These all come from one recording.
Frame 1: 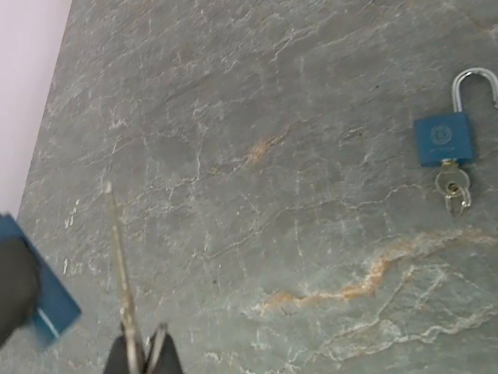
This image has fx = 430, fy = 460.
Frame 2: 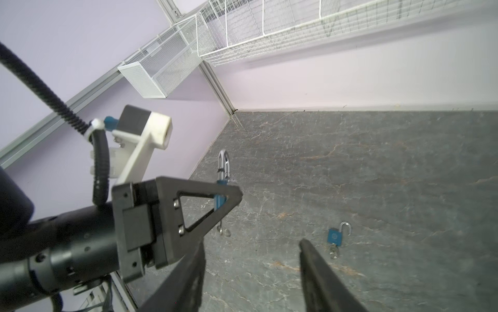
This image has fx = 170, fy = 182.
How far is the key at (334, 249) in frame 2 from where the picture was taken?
348 millimetres
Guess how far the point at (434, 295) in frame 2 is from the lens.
263 millimetres
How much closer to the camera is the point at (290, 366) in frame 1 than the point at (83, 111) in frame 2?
184 millimetres
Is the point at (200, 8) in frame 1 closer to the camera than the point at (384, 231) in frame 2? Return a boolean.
false
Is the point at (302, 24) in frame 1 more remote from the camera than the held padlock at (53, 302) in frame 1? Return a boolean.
true
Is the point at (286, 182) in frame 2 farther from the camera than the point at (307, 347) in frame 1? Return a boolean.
true
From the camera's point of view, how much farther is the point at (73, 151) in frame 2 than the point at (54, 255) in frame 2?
346 millimetres
